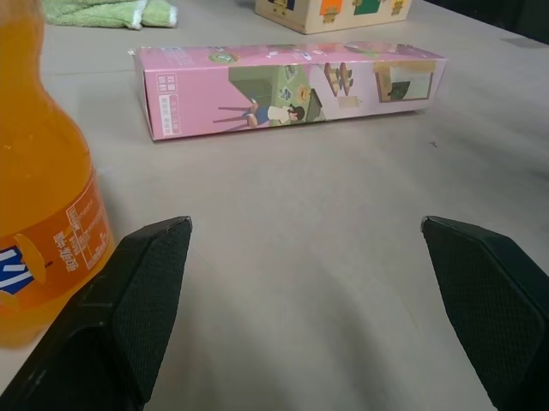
<question>How wide is the pink carton, for grasping purposes?</question>
<answer>6.0 cm</answer>
